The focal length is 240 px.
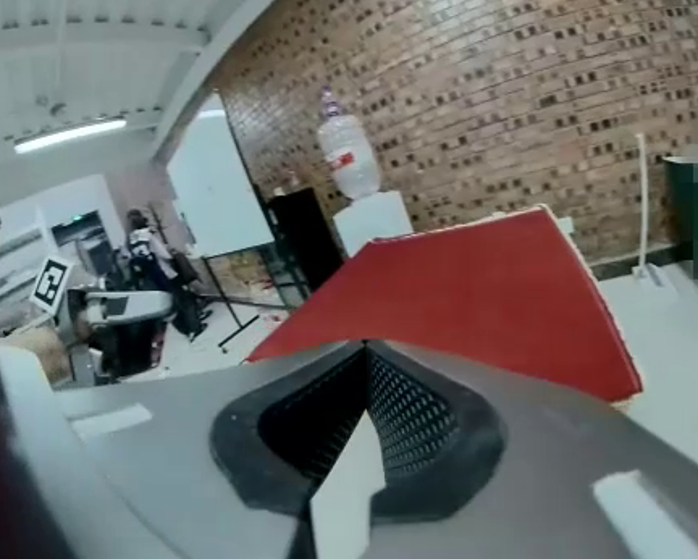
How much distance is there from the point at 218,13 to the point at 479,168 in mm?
2567

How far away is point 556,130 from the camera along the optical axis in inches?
31.92

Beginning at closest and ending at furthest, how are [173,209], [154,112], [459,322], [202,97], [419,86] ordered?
[459,322] → [419,86] → [202,97] → [154,112] → [173,209]

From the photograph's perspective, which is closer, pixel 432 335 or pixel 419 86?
pixel 432 335

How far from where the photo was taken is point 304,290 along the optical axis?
5.233 feet

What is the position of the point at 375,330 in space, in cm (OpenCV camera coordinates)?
(4.6, 9.1, 44.1)

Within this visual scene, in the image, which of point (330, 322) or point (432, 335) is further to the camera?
point (330, 322)

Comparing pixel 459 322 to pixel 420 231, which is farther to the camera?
pixel 420 231

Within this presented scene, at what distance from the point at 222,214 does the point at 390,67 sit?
1.392 meters

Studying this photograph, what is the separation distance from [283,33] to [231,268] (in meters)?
1.999

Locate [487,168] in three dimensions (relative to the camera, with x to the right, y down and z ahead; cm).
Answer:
(74.8, -57.1, 109.8)

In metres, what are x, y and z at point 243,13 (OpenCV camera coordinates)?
(-0.923, -2.027, 1.154)

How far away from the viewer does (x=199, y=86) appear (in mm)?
1776

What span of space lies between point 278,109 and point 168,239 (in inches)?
116.54

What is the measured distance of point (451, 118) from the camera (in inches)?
40.96

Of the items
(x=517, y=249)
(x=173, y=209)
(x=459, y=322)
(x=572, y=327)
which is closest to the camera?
(x=572, y=327)

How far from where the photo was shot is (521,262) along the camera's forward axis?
0.420 metres

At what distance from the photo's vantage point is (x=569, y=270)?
0.332 m

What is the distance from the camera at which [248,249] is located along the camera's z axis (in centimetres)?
151.4

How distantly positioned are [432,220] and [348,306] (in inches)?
42.93

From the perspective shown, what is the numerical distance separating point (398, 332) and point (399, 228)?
3.132 feet

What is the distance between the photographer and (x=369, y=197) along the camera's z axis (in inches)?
49.25

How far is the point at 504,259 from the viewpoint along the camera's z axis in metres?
0.454
